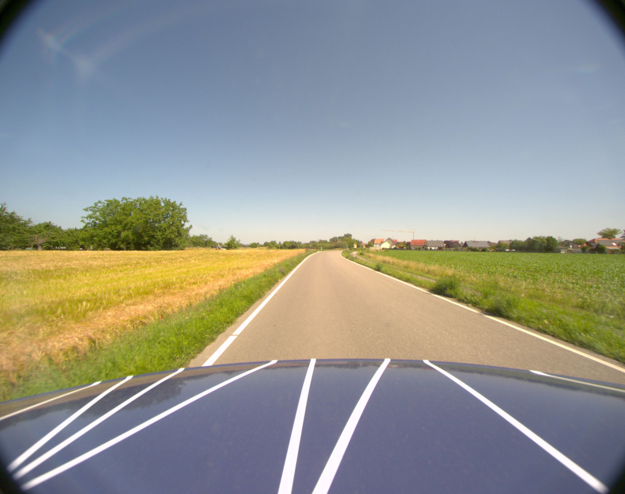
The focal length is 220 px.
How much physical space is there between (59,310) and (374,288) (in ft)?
32.5

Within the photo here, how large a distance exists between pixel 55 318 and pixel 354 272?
12971mm

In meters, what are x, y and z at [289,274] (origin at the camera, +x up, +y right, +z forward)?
(-1.51, -1.46, 13.36)

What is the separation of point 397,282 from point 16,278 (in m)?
20.2

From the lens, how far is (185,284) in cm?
983

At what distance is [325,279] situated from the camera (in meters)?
11.1

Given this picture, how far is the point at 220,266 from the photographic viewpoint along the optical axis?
21.0m

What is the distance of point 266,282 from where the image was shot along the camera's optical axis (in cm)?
881

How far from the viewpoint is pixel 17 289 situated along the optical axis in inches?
374

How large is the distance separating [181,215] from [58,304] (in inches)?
1542

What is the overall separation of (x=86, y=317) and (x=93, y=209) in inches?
1801

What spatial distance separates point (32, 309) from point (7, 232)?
45.7 metres

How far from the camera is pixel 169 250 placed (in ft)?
132

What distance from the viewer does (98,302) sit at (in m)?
6.78

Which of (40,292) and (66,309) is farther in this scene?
(40,292)

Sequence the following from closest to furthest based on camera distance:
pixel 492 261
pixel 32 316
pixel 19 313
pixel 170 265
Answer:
pixel 32 316 → pixel 19 313 → pixel 170 265 → pixel 492 261

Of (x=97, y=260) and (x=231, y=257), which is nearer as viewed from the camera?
(x=97, y=260)

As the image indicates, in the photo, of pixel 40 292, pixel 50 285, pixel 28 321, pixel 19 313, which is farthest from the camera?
pixel 50 285

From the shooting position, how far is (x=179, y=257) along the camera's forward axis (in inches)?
1143

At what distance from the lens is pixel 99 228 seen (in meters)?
37.3

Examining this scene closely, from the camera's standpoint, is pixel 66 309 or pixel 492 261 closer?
pixel 66 309

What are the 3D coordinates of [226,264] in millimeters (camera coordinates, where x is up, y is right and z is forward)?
(-1537, -9211, 23245)

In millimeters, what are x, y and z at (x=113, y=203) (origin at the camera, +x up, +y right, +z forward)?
(7792, -34211, 37587)
